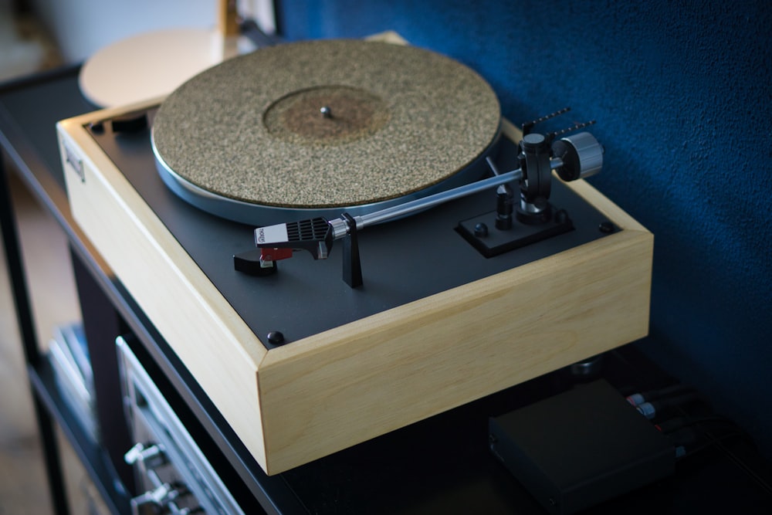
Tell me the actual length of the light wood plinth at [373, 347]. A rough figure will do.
~40 cm.
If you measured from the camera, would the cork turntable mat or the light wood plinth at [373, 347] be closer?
The light wood plinth.
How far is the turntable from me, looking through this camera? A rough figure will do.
~116 cm.
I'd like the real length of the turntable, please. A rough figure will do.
~48 cm.
